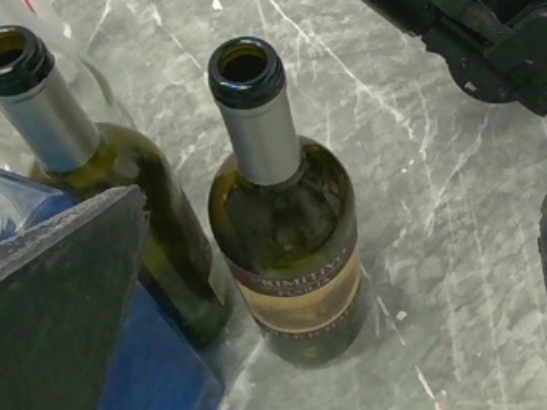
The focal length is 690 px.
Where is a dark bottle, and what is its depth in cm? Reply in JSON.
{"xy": [283, 202], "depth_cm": 32.1}
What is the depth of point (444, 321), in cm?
49.5
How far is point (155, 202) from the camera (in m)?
0.354
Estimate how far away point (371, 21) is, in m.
0.662
